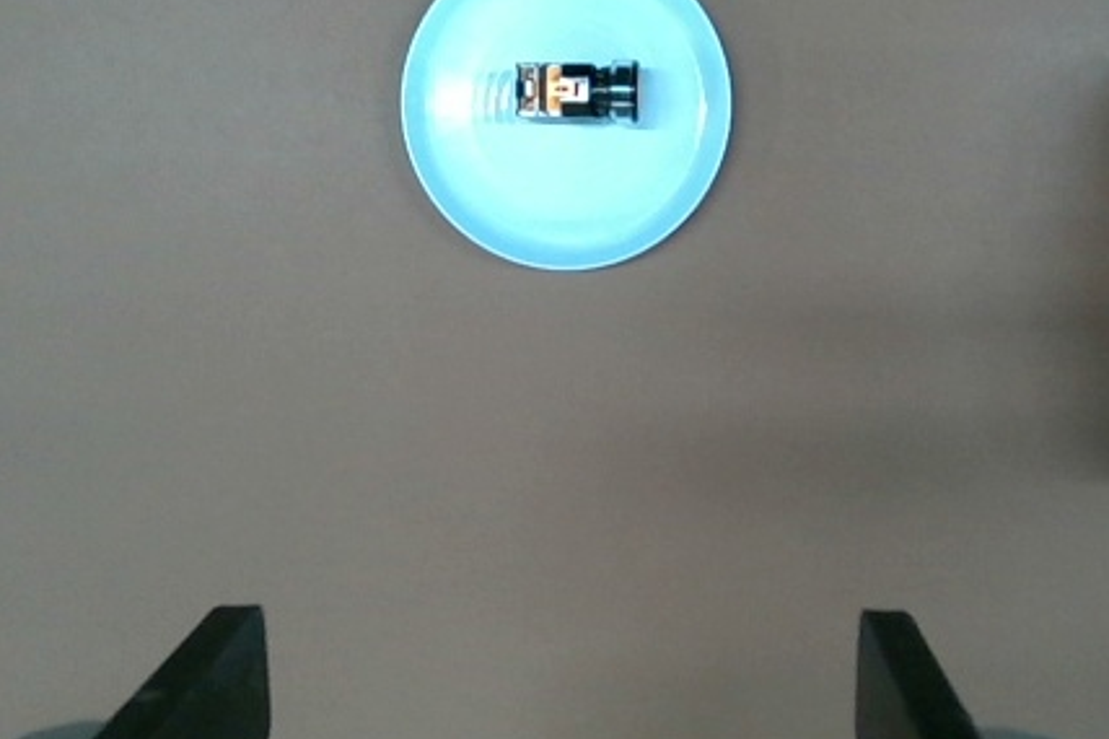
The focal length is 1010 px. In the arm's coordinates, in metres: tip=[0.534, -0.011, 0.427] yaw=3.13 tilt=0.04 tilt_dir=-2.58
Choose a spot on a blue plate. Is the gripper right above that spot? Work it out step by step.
Blue plate: at (550, 195)
Spot straight below the gripper: (586, 341)
Error right in the picture ≈ -0.020 m
Error up in the picture ≈ 0.087 m
Picture right, in the arm's axes = (cos(yaw), sin(yaw)) = (cos(3.13), sin(3.13)) = (-1.000, 0.012)
Picture up, in the arm's axes = (-sin(yaw), cos(yaw)) = (-0.012, -1.000)
Move = error right × picture right + error up × picture up = -0.020 × (-1.000, 0.012) + 0.087 × (-0.012, -1.000) = (0.019, -0.087) m
New position = tip + move = (0.534, -0.011) + (0.019, -0.087) = (0.553, -0.098) m
Distance to move = √(0.019² + (-0.087)²) = 0.089 m
Lined up (within 0.02 m)? 0.089 ≥ 0.02, so no
